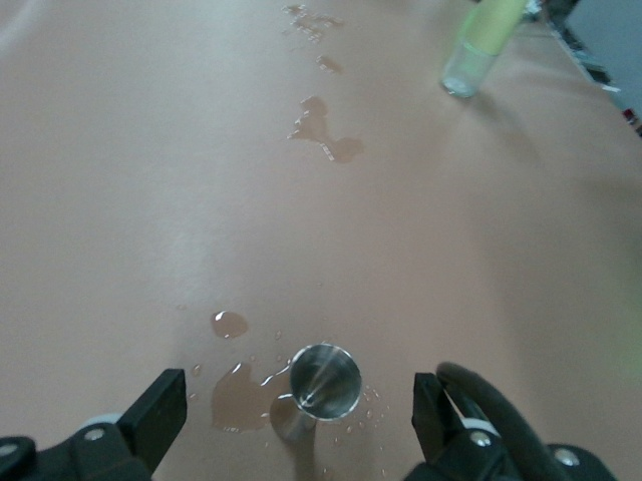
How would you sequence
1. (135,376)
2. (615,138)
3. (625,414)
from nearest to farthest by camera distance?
(135,376), (625,414), (615,138)

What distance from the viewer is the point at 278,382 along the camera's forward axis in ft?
1.152

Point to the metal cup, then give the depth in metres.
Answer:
(321,385), 0.265 metres

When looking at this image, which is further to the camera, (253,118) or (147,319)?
(253,118)

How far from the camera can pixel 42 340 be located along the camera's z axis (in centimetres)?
32.4

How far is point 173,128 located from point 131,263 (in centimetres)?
20.3

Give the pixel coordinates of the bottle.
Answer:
[479, 46]

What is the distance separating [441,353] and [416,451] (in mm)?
103

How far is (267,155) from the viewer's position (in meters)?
0.510

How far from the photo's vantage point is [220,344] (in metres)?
0.358

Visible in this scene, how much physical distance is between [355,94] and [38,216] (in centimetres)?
47.5

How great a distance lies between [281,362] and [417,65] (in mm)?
629

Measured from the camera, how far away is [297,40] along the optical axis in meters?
0.688

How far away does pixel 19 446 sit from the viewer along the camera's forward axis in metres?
0.098

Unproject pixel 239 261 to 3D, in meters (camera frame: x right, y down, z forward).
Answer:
(-0.090, 0.017, 0.412)

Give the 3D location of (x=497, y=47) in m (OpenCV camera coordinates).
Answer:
(0.287, -0.327, 0.639)

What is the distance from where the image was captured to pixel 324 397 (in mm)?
260

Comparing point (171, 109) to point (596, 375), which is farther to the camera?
point (171, 109)

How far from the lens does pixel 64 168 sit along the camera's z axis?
0.423 m
